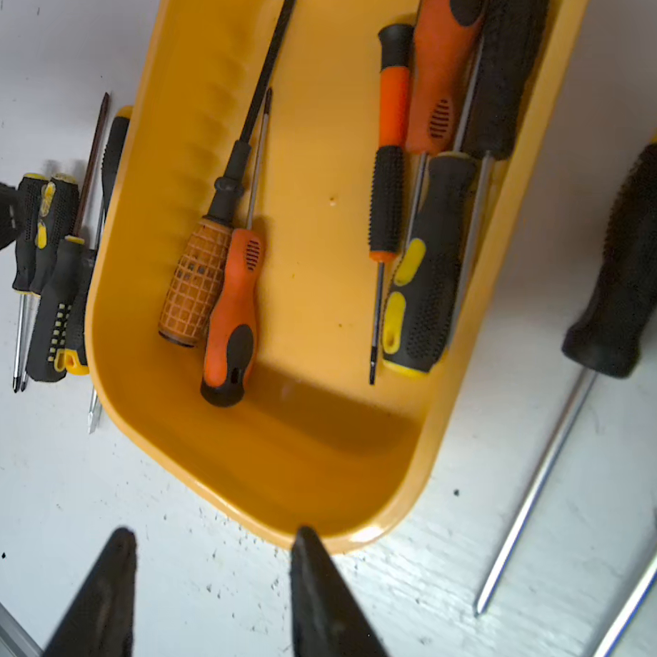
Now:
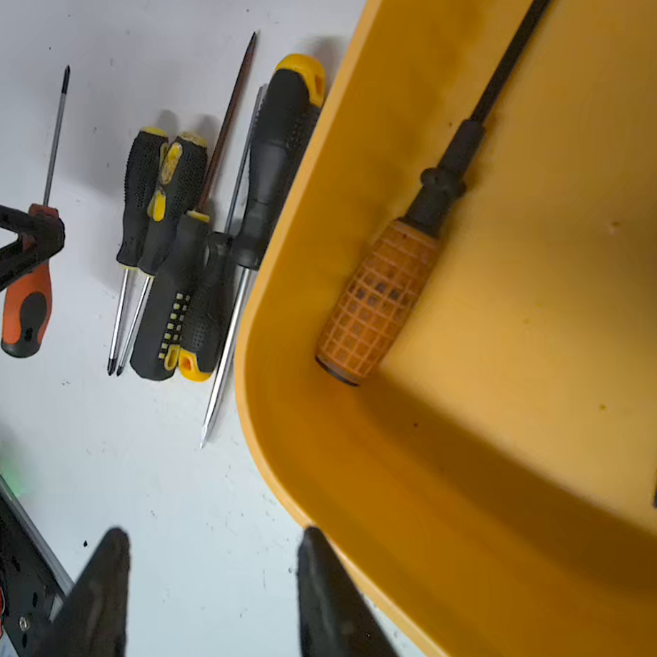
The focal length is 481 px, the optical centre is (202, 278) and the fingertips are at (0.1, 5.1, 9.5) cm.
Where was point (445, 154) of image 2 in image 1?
[228, 165]
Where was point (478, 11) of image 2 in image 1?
[240, 68]
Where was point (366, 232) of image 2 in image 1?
[185, 231]
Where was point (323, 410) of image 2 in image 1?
[167, 371]
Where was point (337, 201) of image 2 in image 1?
[156, 206]
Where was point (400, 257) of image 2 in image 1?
[203, 243]
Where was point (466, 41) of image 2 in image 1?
[235, 88]
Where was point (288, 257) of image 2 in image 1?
[116, 249]
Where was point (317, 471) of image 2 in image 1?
[169, 421]
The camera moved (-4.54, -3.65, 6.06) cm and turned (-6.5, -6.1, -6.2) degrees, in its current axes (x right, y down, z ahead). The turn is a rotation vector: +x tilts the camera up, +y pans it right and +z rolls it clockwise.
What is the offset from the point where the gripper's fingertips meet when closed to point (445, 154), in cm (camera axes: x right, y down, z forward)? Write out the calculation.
Same point in image 1: (228, 165)
Lens distortion: small
With the camera's turn undone = (228, 165) rotated by (6.5, 6.1, 6.2) degrees = (297, 110)
Parallax in x = 297 - 445 = -148 px
Pixels from centre = 297 - 202 = 95 px
Depth = (focal length * move right - pixels from centre * move ahead) / parallax = (481 * (-4.54) - 95 * 6.06) / (-148) = (-2183.74 - 575.7) / (-148) = -2759.44 / (-148) = 18.6 cm
Right of the camera ~ 9.4 cm
Down from the camera ~ -4.5 cm
From the fingertips = (right, down, depth) - fingertips = (9.4, -4.5, 18.6) - (0.1, 5.1, 9.5) = (9.3, -9.6, 9.1) cm
If I closed now, would that point be between the fingertips? no
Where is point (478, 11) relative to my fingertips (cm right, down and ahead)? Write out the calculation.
Same point in image 1: (240, 68)
Lens distortion: small
With the camera's turn undone = (240, 68) rotated by (6.5, 6.1, 6.2) degrees = (323, 4)
Parallax in x = 323 - 478 = -155 px
Pixels from centre = 323 - 202 = 121 px
Depth = (focal length * move right - pixels from centre * move ahead) / parallax = (481 * (-4.54) - 121 * 6.06) / (-155) = (-2183.74 - 733.26) / (-155) = -2917 / (-155) = 18.8 cm
Right of the camera ~ 10.8 cm
Down from the camera ~ -9.8 cm
From the fingertips = (right, down, depth) - fingertips = (10.8, -9.8, 18.8) - (0.1, 5.1, 9.5) = (10.7, -14.9, 9.3) cm
If I closed now, would that point be between the fingertips? no
